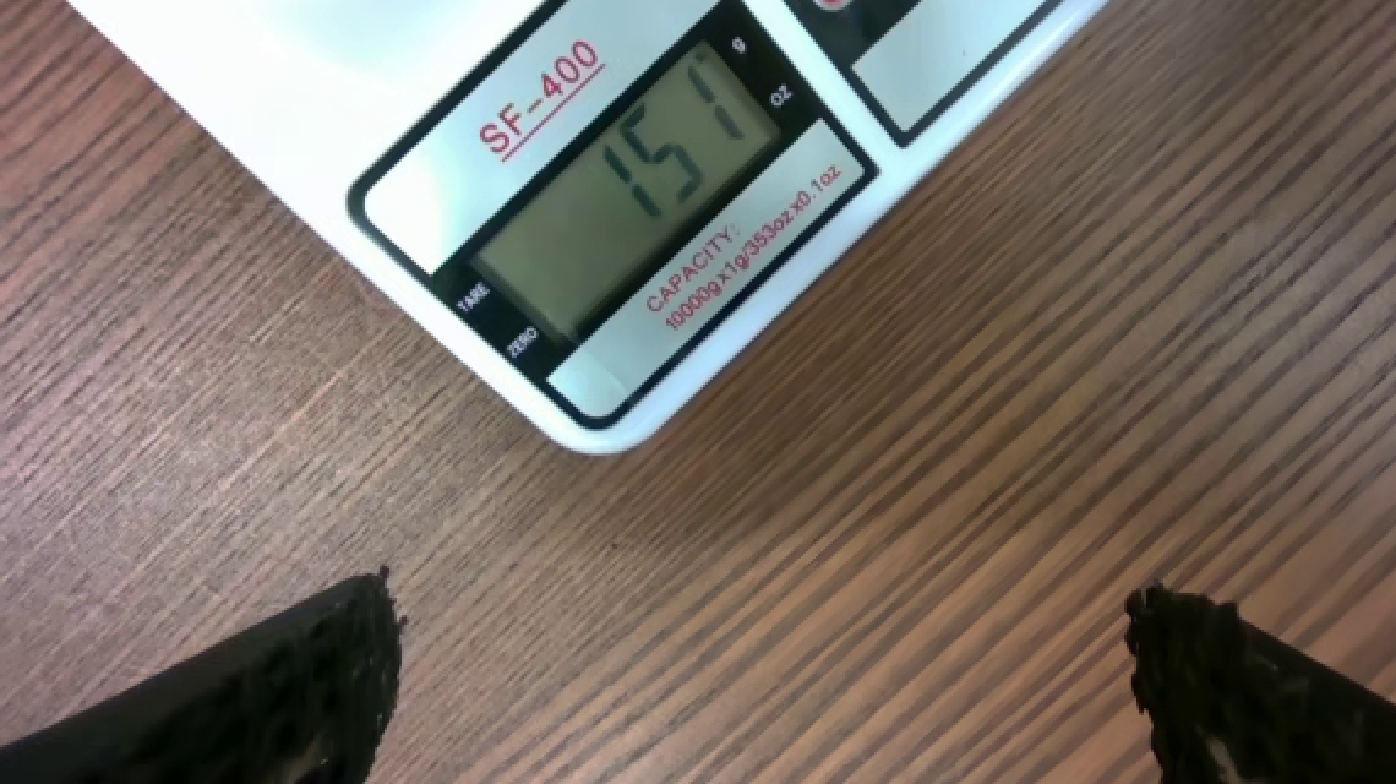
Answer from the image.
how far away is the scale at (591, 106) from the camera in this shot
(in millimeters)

125 mm.

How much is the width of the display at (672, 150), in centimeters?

2 cm.

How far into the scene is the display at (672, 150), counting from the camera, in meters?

0.13 m.

